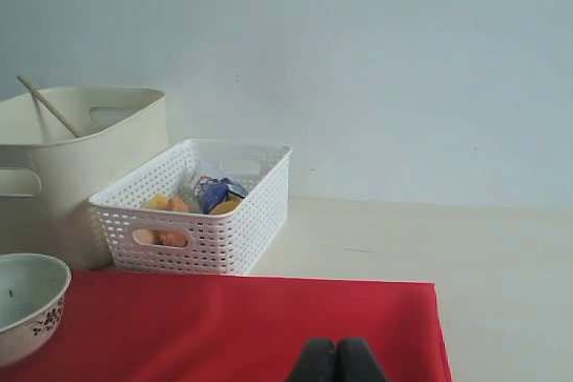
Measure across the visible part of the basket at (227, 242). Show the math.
Real span ≈ 21.5 cm
Edge pixels: (89, 200), (286, 212)
Span in the image = √((286 - 89)² + (212 - 200)²) = 197 px
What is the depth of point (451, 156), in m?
0.650
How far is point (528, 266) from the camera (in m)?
0.551
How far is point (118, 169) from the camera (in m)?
0.539
